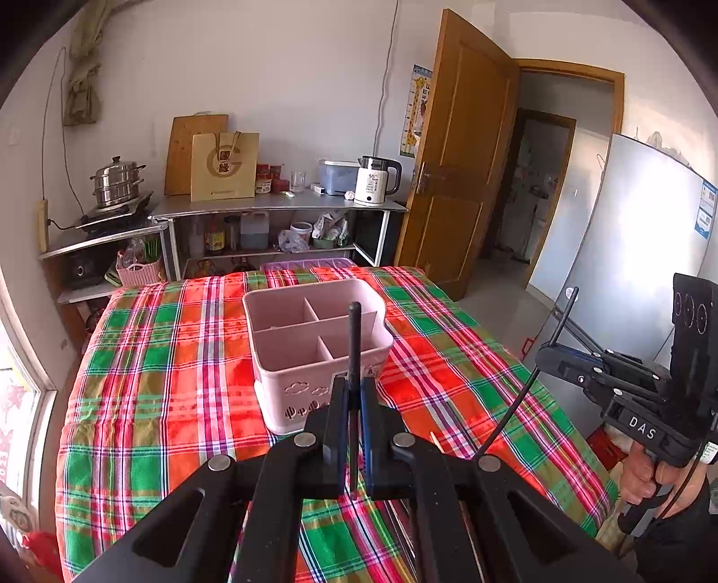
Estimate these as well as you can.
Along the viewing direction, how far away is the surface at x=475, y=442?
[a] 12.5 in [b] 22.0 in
a
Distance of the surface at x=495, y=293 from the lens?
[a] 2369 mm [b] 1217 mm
a
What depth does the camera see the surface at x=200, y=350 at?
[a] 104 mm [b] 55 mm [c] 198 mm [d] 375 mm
d
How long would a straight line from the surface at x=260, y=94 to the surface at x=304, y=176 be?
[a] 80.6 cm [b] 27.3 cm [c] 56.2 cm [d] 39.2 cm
c
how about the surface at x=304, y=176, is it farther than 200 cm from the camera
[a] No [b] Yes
a
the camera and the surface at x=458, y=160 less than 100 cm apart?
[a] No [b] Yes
a
